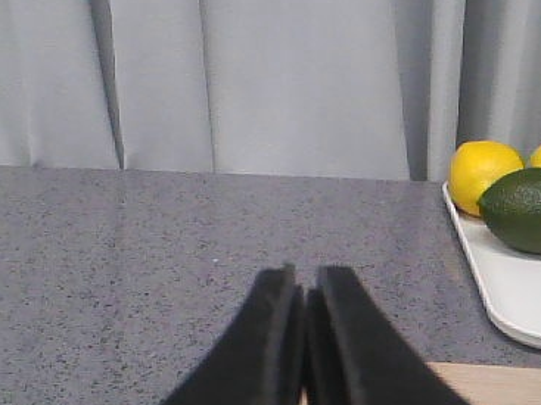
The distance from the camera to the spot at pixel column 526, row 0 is 641 millimeters.
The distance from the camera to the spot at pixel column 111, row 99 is 687 millimeters.
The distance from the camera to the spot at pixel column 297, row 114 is 679 millimeters.
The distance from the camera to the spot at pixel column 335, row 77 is 663 millimeters.
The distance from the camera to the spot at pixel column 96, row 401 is 394 millimeters.
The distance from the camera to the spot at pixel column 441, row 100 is 670 millimeters.
